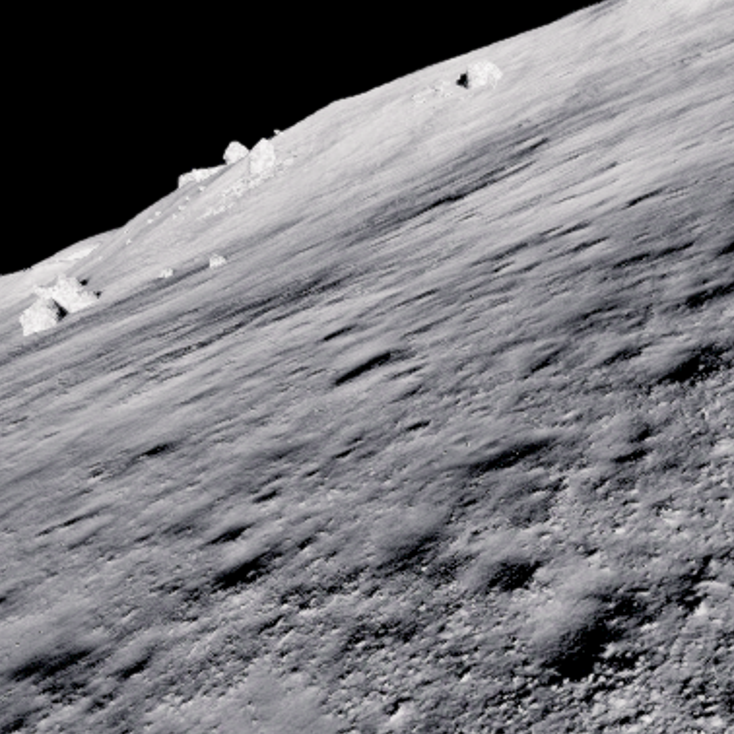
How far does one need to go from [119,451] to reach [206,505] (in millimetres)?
5175

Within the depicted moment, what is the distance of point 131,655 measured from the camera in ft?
23.0

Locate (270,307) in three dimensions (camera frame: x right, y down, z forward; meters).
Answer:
(-3.34, -2.13, 21.10)

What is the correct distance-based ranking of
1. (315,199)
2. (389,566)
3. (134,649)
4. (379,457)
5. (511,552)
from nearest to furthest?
(511,552)
(389,566)
(134,649)
(379,457)
(315,199)

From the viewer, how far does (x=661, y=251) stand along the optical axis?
1163 centimetres

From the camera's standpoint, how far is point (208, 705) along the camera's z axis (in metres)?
5.88

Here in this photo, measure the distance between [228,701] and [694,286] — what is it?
333 inches

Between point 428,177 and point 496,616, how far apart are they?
1299 inches

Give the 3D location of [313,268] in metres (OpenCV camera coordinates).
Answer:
(-2.19, -4.04, 24.54)

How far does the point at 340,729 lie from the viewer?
16.8 ft

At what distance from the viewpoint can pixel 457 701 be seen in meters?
4.92

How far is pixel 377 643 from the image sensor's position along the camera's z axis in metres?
5.74

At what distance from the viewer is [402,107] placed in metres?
60.3

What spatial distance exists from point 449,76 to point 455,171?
36.2m

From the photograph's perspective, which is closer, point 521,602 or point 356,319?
point 521,602

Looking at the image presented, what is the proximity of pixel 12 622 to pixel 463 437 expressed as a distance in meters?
6.61

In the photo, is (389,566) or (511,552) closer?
(511,552)

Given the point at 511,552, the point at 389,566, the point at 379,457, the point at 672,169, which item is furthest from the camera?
the point at 672,169

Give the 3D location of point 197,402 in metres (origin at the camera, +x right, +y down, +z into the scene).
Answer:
(-4.05, 0.77, 14.71)

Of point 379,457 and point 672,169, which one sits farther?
point 672,169

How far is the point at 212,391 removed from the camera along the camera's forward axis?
1505 cm

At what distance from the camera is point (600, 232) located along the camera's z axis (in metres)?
14.2

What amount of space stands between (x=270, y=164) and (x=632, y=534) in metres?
63.9
